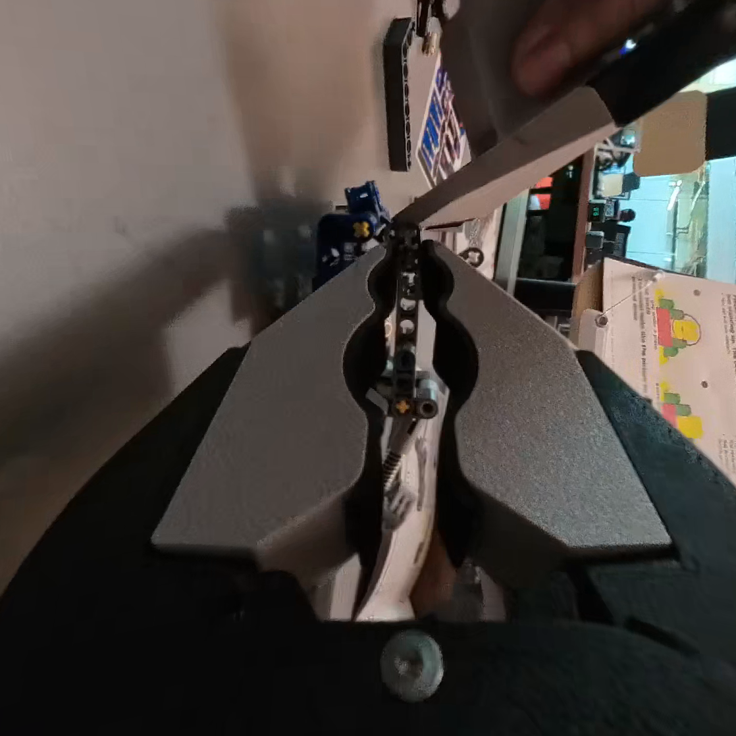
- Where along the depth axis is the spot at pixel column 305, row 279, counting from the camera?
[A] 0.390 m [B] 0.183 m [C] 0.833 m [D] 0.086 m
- B
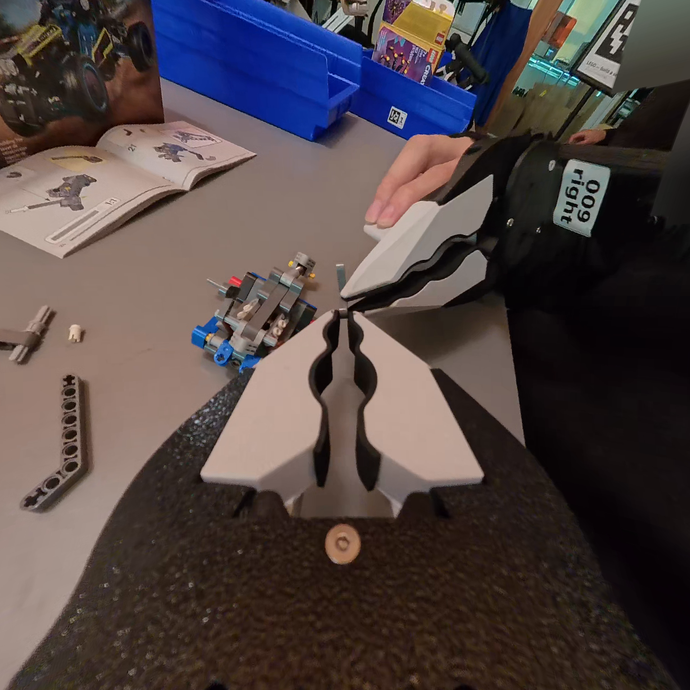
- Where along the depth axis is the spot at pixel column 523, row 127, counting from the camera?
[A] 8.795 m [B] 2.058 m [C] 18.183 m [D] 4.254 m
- D
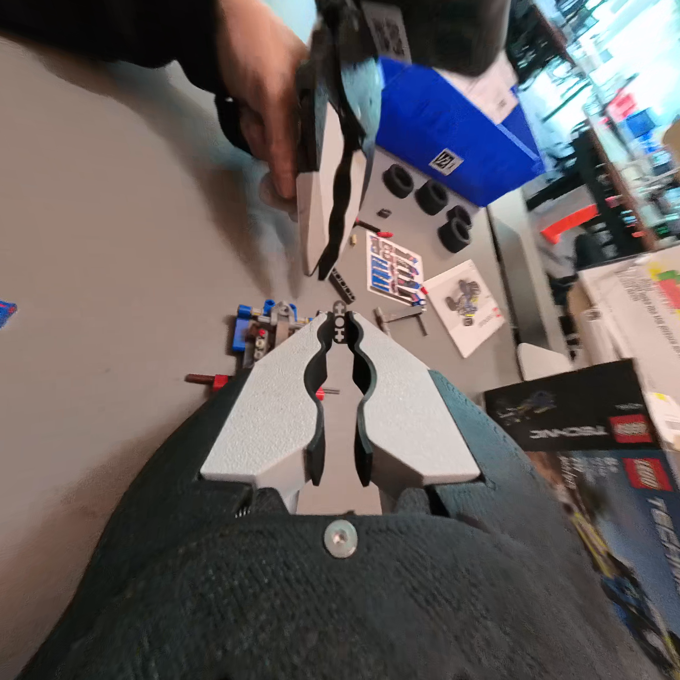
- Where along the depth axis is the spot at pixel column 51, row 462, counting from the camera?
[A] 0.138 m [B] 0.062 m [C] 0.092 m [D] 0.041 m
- A
